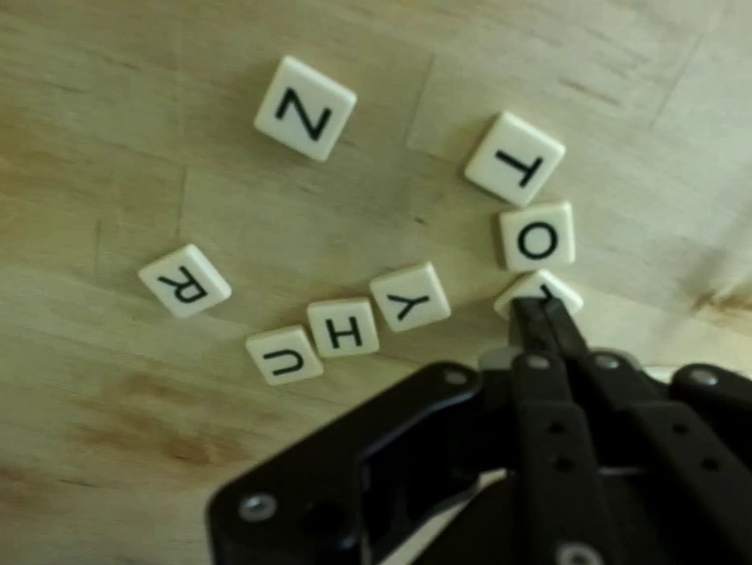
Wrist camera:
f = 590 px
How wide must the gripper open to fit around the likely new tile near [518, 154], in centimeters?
I'd put it at 1.9 cm.
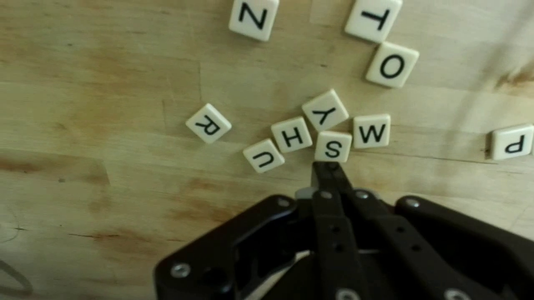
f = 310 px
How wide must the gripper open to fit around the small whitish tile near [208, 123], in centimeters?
I'd put it at 1.9 cm.
